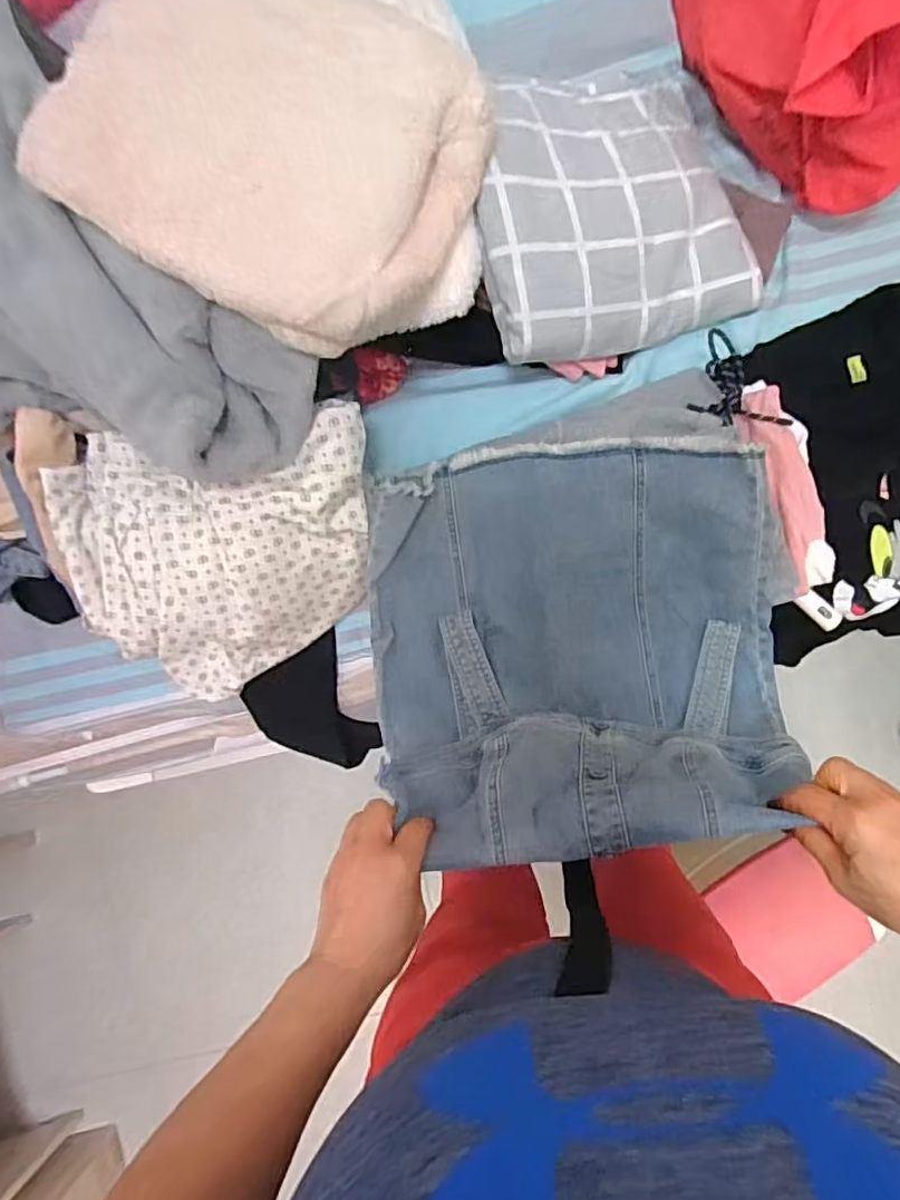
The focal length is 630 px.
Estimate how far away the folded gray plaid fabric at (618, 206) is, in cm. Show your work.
Opposite edges: (483, 273), (762, 275)
Physical size ≈ 29.0 cm
Size in pixels = √((762 - 483)² + (275 - 273)²) = 279 px
Distance = focal length × physical size / size in pixels = 630 × 29.0 / 279 = 65.5 cm
